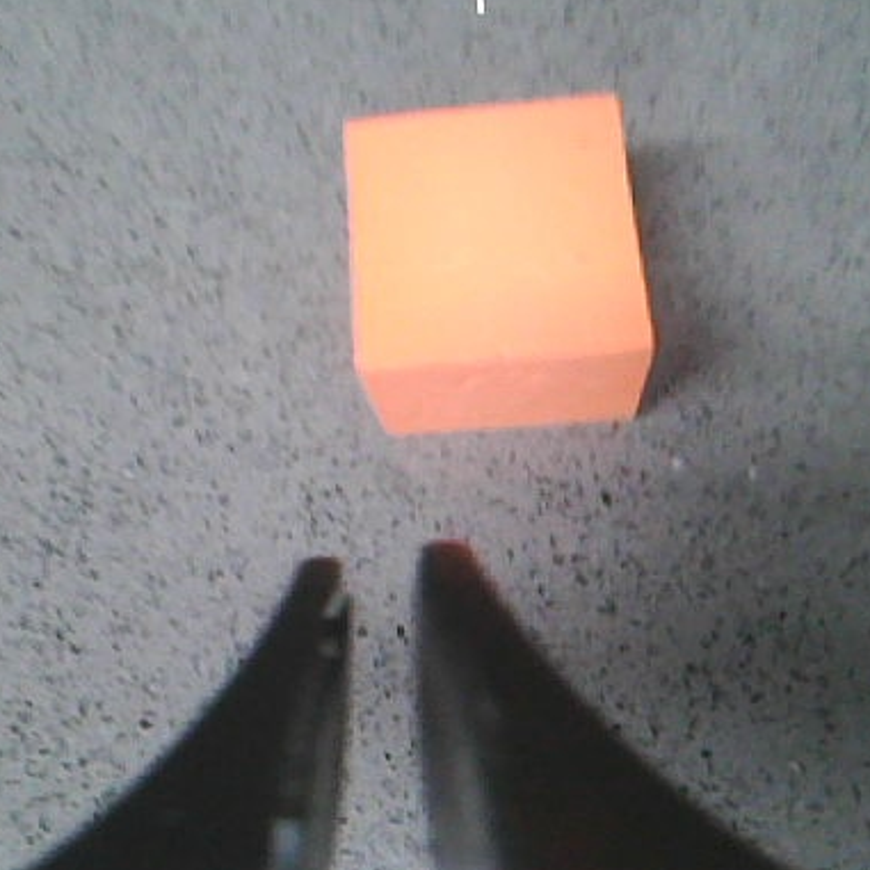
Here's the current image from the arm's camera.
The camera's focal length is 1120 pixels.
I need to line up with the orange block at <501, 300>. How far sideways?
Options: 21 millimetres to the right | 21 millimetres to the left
21 millimetres to the right
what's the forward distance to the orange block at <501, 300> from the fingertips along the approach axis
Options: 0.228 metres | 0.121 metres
0.121 metres
